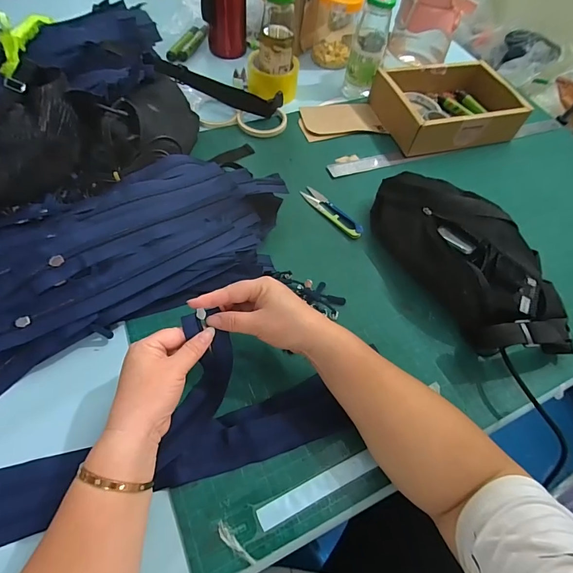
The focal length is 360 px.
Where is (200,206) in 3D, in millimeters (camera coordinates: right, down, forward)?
(-112, -104, 466)

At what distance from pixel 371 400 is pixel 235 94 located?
578mm

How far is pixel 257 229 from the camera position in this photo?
19.65 inches

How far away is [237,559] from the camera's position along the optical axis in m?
0.33

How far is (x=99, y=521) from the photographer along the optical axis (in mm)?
273

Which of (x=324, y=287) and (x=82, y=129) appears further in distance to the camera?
(x=82, y=129)

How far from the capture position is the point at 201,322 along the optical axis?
14.71 inches

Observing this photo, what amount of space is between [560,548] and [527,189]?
0.57 m

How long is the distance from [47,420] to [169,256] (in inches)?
8.50

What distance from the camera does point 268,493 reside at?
1.168ft

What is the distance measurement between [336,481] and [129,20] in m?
0.91

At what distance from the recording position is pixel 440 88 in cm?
71.9

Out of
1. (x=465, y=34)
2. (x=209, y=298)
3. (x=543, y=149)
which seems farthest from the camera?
(x=465, y=34)

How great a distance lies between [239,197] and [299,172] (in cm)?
15.0

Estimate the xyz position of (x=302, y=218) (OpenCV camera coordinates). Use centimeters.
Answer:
(2.4, -10.2, 53.5)

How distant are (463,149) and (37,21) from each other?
0.79 m

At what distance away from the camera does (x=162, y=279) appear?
43.4cm

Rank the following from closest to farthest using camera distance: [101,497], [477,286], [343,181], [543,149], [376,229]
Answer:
1. [101,497]
2. [477,286]
3. [376,229]
4. [343,181]
5. [543,149]

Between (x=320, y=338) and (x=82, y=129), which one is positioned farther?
(x=82, y=129)

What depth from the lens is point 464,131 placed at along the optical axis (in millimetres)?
628

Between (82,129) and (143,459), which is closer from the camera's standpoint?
(143,459)

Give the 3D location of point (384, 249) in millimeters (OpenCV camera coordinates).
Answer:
(141, -53, 513)

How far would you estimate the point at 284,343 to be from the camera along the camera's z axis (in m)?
0.35
